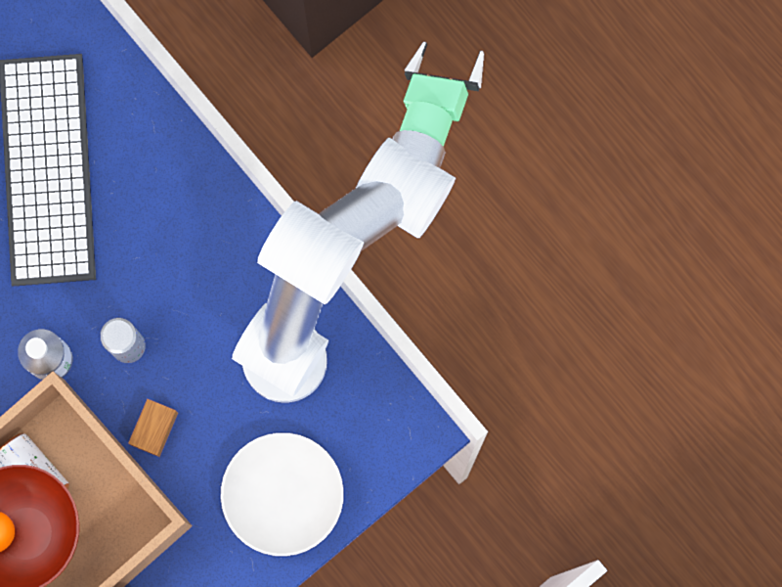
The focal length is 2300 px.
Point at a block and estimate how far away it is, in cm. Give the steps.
Position in the image: (152, 428)
Edges: (143, 450), (162, 405)
Span in pixels = √((162 − 143)² + (450 − 405)²) = 49 px
Real span ≈ 7.4 cm
Distance from the camera = focal length × real span ÷ span in pixels = 2300 × 7.4 ÷ 49 = 347.3 cm
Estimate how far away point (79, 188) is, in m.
3.57
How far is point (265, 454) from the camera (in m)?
3.51
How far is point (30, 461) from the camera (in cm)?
345.6
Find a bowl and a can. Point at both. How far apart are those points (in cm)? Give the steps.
Bowl: at (282, 494), depth ≈ 351.5 cm
Can: at (122, 340), depth ≈ 342.0 cm
Difference in the image plane ≈ 33.1 cm
Depth difference = 351.5 − 342.0 = 9.5 cm
Total distance = √(difference in the image plane² + depth difference²) = √(33.1² + 9.5²) = 34.4 cm
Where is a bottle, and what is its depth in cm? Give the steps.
Position in the image: (44, 354)
Edges: (32, 372), (58, 337)
Span in pixels = √((58 − 32)² + (372 − 337)²) = 44 px
Real span ≈ 6.5 cm
Distance from the camera = focal length × real span ÷ span in pixels = 2300 × 6.5 ÷ 44 = 339.8 cm
